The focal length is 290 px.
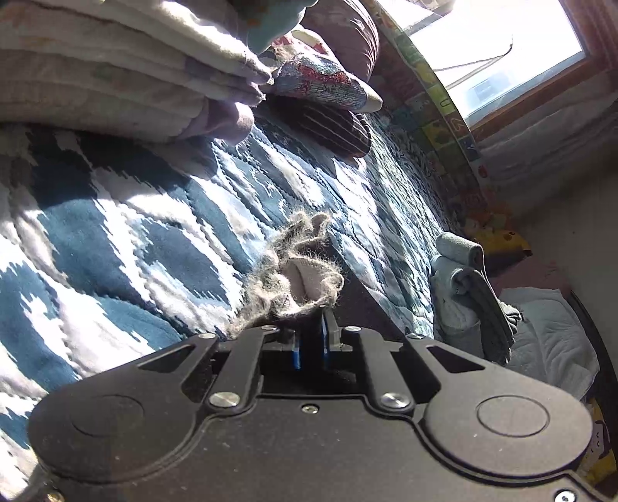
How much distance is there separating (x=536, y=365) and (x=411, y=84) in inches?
58.17

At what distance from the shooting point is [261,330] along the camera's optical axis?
0.106m

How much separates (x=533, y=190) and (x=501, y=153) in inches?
15.65

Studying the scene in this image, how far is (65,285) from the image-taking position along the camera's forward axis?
0.070m

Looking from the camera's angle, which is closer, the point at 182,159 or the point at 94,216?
the point at 94,216

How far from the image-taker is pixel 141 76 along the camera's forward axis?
9.6 cm

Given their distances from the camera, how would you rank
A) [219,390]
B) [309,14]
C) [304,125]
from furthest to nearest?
[309,14], [304,125], [219,390]

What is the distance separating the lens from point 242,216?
166 millimetres

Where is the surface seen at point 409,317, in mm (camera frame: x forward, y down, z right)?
(319, 81, 117)

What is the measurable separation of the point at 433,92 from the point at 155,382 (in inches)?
67.22

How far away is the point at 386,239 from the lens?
367mm

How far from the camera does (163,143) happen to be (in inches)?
5.35

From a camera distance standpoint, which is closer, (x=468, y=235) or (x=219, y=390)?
(x=219, y=390)

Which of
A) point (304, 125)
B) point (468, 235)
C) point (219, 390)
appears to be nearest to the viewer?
point (219, 390)

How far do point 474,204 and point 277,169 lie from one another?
184.1 cm

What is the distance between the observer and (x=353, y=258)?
264 mm

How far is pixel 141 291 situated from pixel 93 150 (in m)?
0.070

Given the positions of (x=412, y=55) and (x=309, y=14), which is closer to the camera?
(x=309, y=14)

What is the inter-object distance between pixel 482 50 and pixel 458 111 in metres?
0.431

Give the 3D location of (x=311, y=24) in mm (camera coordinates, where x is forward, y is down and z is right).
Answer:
(773, -778, 4)

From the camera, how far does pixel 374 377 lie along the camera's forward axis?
0.070 m

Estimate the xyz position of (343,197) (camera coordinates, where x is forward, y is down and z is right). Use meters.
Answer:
(0.310, -0.056, 0.037)

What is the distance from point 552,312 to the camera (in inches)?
32.53
